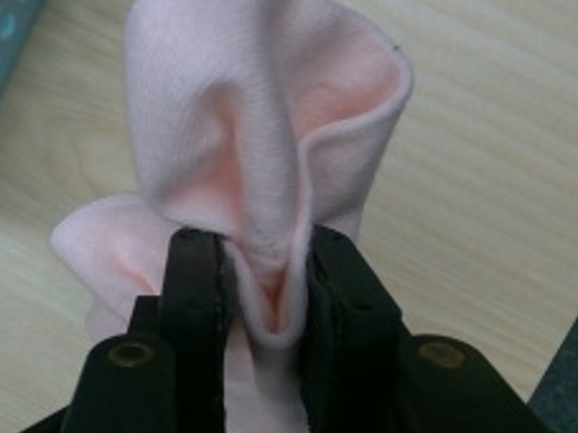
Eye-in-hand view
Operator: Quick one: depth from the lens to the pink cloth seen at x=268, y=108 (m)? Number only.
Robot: 0.085
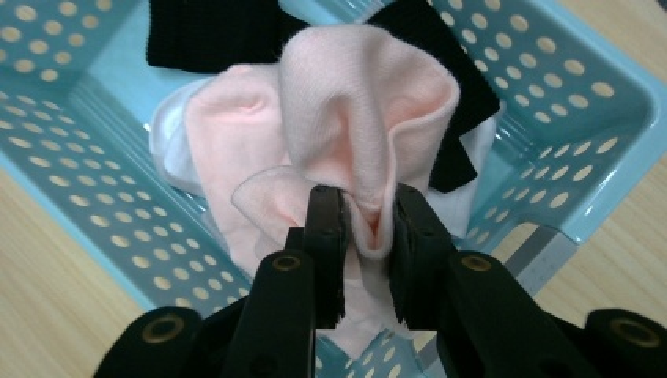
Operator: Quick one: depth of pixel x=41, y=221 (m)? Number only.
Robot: 0.249
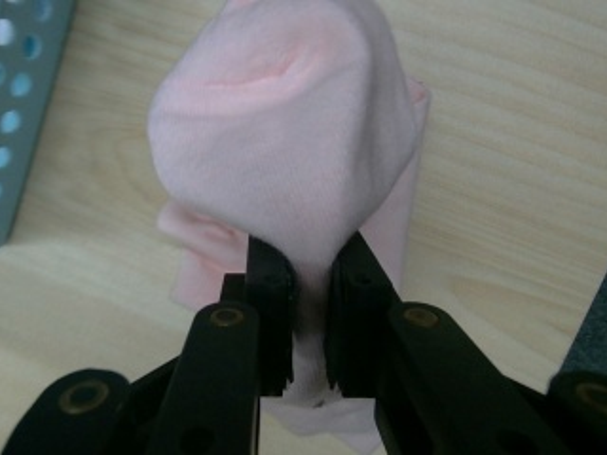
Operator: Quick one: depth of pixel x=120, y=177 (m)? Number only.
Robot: 0.175
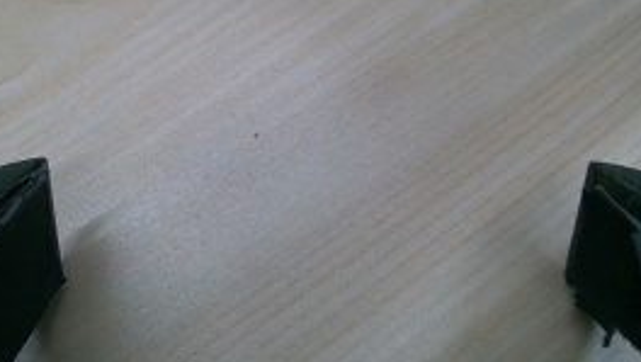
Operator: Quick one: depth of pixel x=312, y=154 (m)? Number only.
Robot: 0.144
